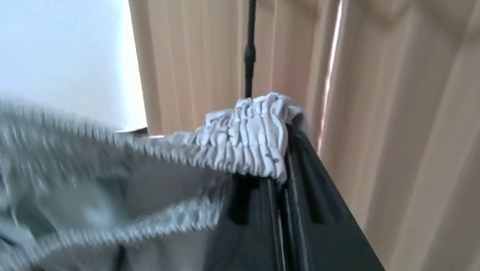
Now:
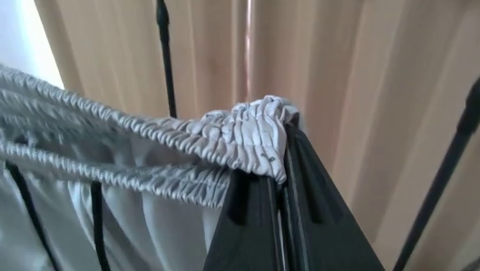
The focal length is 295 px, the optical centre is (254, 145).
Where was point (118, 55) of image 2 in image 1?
[198, 87]
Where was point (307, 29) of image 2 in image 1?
[392, 76]
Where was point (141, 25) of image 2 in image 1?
[223, 61]
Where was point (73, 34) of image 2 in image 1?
[162, 65]
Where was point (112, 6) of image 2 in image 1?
[199, 44]
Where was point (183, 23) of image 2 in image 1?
[265, 63]
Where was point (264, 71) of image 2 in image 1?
[341, 113]
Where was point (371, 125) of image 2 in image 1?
[459, 179]
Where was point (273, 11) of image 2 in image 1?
[357, 56]
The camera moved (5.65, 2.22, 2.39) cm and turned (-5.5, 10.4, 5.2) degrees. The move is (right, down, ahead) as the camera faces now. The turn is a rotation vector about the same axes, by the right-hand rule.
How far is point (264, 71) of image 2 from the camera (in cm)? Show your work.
Same point in image 1: (341, 113)
Lens distortion: small
With the camera's turn undone = (341, 113) rotated by (5.5, -10.4, -5.2) degrees = (282, 80)
Parallax in x = 282 − 264 = 18 px
Pixels from centre = 282 − 254 = 28 px
Depth = (focal length × move right − pixels from centre × move ahead) / parallax = (295 × 5.65 − 28 × 2.39) / 18 = (1666.75 − 66.92) / 18 = 1599.83 / 18 = 88.9 cm
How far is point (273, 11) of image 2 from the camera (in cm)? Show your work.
Same point in image 1: (357, 56)
Lens distortion: small
With the camera's turn undone = (357, 56) rotated by (5.5, -10.4, -5.2) degrees = (293, 22)
Parallax in x = 293 − 273 = 20 px
Pixels from centre = 293 − 254 = 39 px
Depth = (focal length × move right − pixels from centre × move ahead) / parallax = (295 × 5.65 − 39 × 2.39) / 20 = (1666.75 − 93.21) / 20 = 1573.54 / 20 = 78.7 cm
